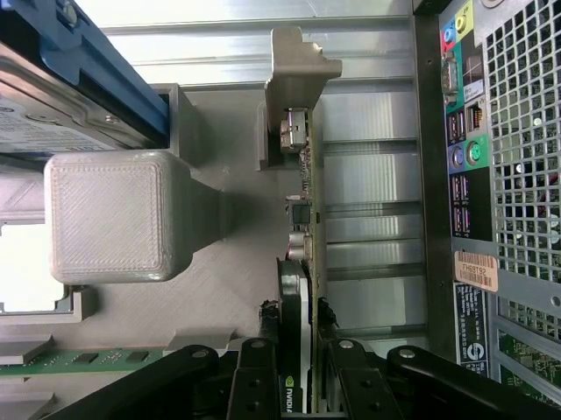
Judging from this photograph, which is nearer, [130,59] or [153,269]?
[153,269]

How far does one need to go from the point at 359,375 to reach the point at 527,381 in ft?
0.45

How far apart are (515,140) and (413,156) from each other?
0.07m

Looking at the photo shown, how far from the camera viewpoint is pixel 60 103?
0.11 metres

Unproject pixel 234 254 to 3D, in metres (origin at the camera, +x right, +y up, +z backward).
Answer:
(-0.028, -0.025, -0.215)

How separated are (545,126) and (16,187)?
0.28 metres

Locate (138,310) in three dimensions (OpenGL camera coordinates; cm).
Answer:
(-8.7, -6.0, -21.3)

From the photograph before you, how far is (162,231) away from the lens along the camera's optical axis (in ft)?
0.24

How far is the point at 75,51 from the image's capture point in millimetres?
94

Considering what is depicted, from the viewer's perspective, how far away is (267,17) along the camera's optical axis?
221mm

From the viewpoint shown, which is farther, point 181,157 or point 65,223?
point 181,157

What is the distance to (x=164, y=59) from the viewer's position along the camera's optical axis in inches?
8.65

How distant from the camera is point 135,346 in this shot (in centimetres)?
21.3

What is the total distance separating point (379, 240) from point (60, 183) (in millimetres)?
190

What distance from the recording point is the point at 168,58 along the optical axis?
0.22 metres

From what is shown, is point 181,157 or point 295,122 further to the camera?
point 181,157

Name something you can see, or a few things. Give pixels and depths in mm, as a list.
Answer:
- gpu (296, 284): 138 mm

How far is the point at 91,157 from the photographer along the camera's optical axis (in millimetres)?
73
